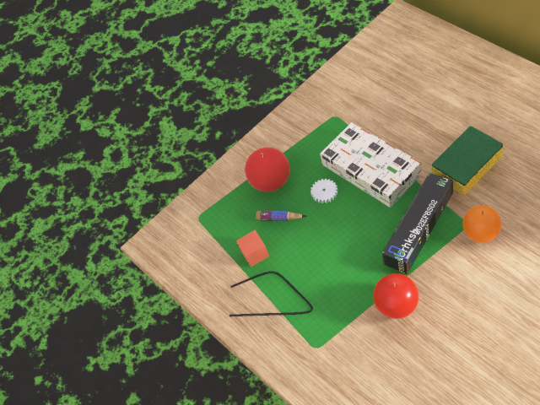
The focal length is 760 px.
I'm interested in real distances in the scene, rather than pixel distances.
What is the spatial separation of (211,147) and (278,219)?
1.26 metres

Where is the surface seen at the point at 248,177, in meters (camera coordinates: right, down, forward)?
(-0.040, -0.046, 1.399)

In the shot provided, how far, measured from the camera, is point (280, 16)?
290.0cm

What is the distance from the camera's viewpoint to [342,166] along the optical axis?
1386 millimetres

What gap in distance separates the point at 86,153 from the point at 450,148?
166.1cm

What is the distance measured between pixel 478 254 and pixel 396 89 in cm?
40.6

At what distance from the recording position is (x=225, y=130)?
8.638 ft

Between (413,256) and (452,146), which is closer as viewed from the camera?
(413,256)

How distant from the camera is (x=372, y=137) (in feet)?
4.62

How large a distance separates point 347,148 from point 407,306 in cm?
34.8

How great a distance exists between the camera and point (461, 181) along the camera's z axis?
1318mm

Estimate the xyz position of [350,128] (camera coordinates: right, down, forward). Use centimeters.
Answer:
(15.2, -13.9, 143.1)

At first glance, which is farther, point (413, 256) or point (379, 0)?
point (379, 0)

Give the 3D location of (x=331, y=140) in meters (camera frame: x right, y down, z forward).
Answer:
(0.119, -0.120, 1.474)

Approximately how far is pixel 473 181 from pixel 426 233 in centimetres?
13.7

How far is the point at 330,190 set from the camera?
139.9cm

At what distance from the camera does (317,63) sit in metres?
2.72

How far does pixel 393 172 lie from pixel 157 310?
1.15 meters

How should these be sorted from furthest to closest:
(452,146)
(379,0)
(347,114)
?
1. (379,0)
2. (347,114)
3. (452,146)

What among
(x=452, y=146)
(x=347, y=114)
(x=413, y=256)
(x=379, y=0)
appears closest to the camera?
(x=413, y=256)

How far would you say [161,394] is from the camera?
213.0 centimetres

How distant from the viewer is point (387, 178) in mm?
1351
